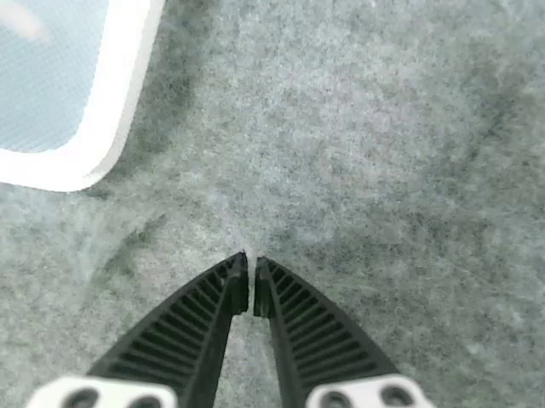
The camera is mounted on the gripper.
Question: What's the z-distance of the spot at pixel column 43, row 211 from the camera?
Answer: ~14.3 centimeters.

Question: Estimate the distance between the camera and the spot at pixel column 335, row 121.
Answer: ~14.0 centimeters.

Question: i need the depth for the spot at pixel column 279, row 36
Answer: ~14.4 centimeters.

